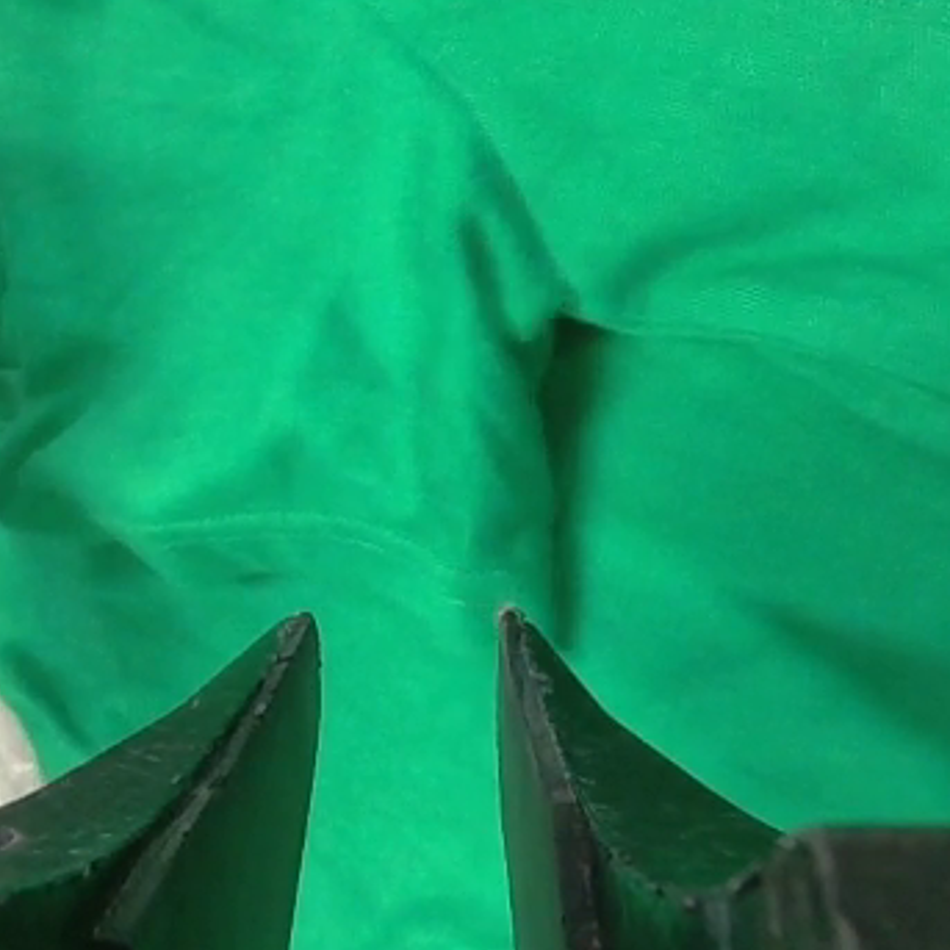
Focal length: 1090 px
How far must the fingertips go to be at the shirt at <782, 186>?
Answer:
About 7.6 cm.
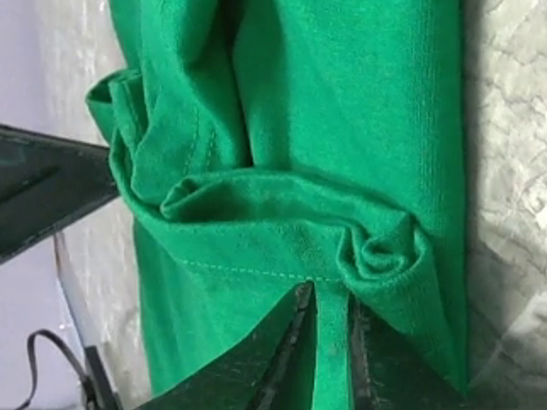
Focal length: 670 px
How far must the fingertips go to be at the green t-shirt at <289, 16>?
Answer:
About 6.3 cm.
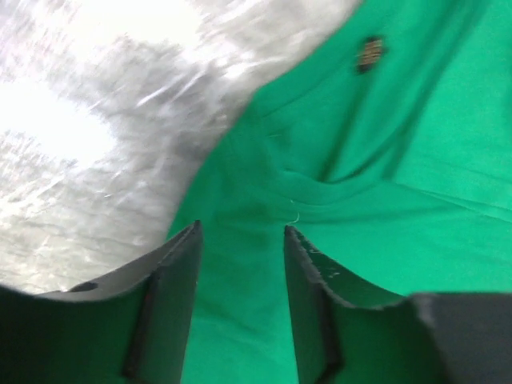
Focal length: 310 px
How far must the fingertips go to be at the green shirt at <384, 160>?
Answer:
About 10.3 cm.
